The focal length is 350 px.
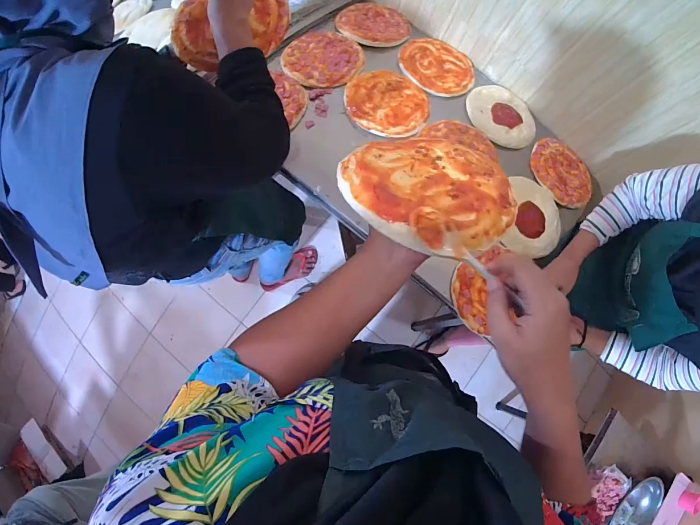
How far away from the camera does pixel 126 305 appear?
4.266 ft

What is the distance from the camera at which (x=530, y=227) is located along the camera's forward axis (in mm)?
731

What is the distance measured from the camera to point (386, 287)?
0.341 meters

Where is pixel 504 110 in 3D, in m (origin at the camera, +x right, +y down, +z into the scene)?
(0.382, -0.407, 0.785)

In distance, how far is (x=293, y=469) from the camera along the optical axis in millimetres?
174

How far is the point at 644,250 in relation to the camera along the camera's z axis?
447mm

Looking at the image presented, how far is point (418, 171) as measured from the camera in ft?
1.232

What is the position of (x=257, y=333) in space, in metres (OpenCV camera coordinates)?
(-0.096, 0.071, 0.346)

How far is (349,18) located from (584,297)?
3.152 ft

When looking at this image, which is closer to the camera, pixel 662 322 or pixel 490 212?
pixel 490 212

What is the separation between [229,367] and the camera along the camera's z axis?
1.040 feet

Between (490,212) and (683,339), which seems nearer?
(490,212)

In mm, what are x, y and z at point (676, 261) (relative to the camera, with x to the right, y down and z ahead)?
(509, -22, 373)

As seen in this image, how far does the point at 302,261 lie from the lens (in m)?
1.365

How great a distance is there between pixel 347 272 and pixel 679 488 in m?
1.241

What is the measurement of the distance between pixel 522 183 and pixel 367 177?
1.840 feet

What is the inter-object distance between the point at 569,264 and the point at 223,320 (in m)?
1.193

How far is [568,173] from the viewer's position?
0.772 meters

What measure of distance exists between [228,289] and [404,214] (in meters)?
1.182

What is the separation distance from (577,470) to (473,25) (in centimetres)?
96.9
